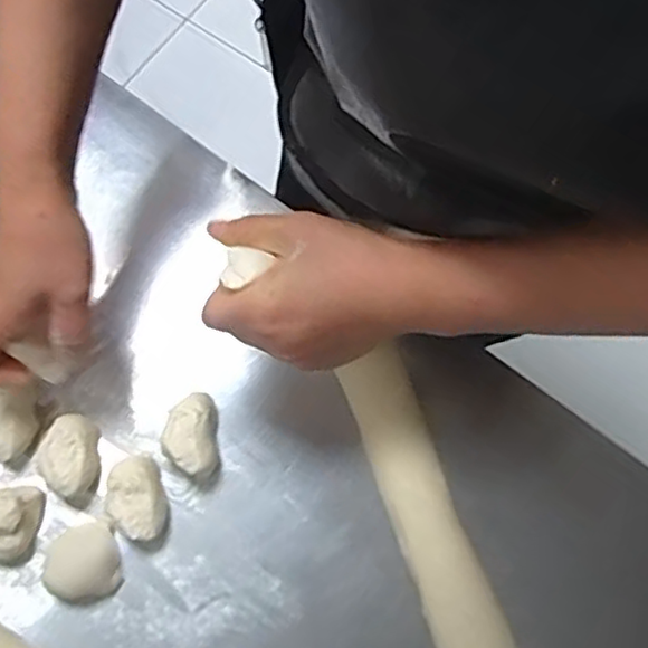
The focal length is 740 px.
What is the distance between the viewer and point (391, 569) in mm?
529

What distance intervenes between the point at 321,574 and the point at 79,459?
0.607 ft

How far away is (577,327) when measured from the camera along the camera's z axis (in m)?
0.389

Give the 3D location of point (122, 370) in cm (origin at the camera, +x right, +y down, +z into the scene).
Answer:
(-15.5, 3.6, 56.1)

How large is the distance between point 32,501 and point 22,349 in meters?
0.120

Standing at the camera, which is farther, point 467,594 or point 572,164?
point 467,594

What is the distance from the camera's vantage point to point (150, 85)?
88.3 centimetres

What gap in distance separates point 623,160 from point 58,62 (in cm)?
29.3

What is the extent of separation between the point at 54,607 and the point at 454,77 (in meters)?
0.431

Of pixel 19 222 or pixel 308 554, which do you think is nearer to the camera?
pixel 19 222

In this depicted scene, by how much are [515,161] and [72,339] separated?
28.2 centimetres

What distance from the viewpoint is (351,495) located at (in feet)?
1.784

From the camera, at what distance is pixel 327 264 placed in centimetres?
38.5

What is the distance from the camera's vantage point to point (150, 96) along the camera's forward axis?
0.891 m

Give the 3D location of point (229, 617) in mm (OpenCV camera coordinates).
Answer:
(-65, 198, 512)

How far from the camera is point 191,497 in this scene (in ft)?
1.746

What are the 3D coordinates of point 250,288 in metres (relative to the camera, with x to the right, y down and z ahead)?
(-0.040, -0.019, 0.394)

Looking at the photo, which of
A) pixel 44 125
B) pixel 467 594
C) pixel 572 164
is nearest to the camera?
pixel 572 164

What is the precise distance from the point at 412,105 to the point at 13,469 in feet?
1.317

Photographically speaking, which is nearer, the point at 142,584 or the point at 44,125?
the point at 44,125

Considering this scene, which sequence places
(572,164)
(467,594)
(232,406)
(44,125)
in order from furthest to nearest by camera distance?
(232,406) > (467,594) > (44,125) > (572,164)

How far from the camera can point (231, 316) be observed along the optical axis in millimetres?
402

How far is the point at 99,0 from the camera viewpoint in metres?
0.399
